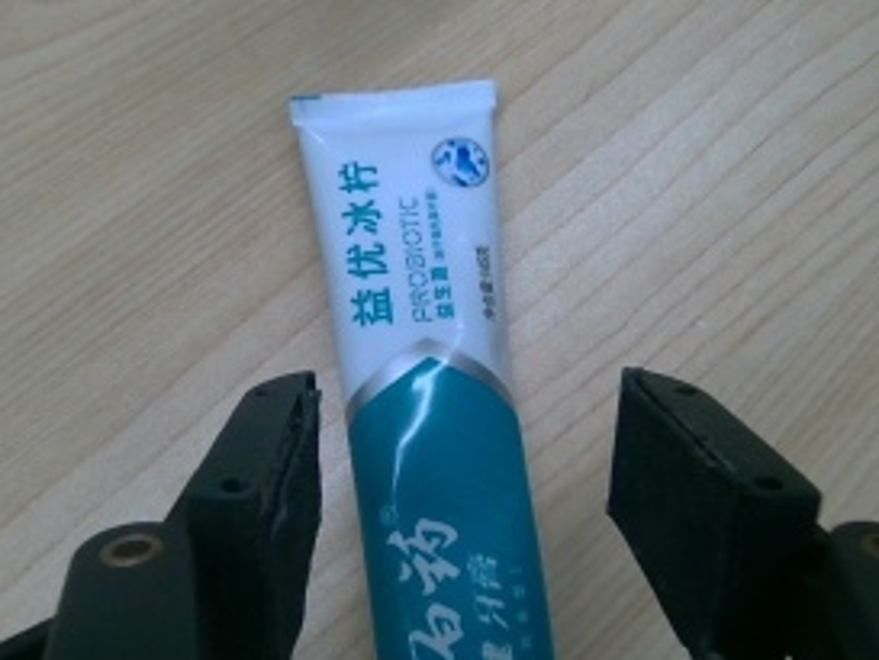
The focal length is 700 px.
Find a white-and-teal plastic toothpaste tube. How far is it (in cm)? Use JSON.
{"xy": [397, 149], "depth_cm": 14.9}
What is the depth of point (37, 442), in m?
0.15
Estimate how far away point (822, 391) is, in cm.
14.8
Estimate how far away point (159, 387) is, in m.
0.15
